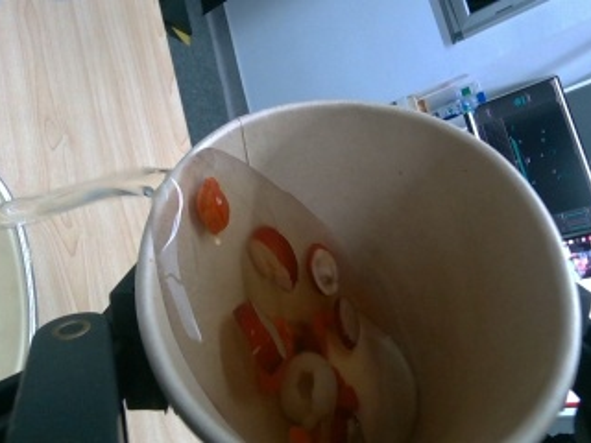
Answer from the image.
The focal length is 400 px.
- depth from camera for the spot at (379, 37)
(Unit: m)
- approx. 1.414 meters
- depth from camera for the spot at (584, 185)
(Unit: m)
- approx. 1.513 meters
- depth from camera for the spot at (39, 285)
(Unit: m)
- approx. 0.323 meters
- depth from camera for the spot at (98, 165)
(Unit: m)
- approx. 0.401 meters
